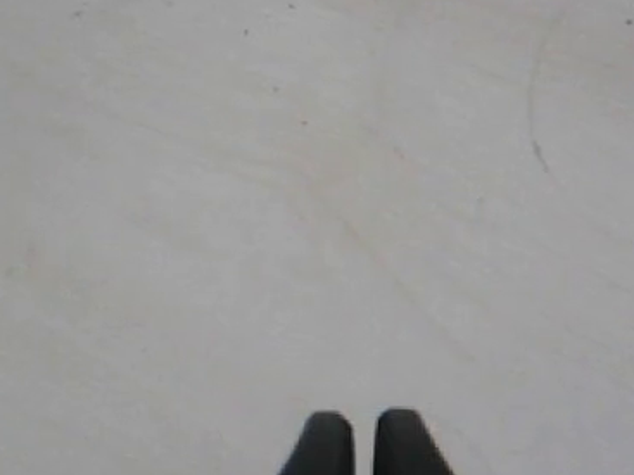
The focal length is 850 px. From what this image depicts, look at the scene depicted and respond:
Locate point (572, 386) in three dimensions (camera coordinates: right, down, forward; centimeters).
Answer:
(5.4, 3.1, 17.7)

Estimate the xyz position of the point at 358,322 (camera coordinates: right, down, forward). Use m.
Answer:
(0.009, 0.019, 0.191)

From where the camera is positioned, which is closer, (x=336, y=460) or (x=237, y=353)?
(x=336, y=460)

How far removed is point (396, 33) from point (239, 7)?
39 mm

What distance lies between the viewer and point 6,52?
221mm

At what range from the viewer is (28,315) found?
21.8 centimetres

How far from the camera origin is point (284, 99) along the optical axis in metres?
0.198

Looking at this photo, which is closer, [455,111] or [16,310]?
[455,111]

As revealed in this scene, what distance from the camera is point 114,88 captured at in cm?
21.1

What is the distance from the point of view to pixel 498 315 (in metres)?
0.182

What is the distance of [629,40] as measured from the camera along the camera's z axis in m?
0.174

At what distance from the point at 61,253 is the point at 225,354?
0.164 feet

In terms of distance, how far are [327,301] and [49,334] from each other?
0.073 metres

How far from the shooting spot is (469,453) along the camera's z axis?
0.183 metres

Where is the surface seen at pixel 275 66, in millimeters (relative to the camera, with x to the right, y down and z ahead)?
(-9, -40, 198)

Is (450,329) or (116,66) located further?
(116,66)

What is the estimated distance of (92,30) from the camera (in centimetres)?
21.3

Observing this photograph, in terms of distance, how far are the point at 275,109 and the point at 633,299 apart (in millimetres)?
90

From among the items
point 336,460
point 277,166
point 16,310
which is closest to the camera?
point 336,460

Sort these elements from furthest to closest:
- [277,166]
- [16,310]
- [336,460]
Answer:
[16,310] > [277,166] > [336,460]

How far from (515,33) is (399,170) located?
0.038 m

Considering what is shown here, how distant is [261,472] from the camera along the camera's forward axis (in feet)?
0.650
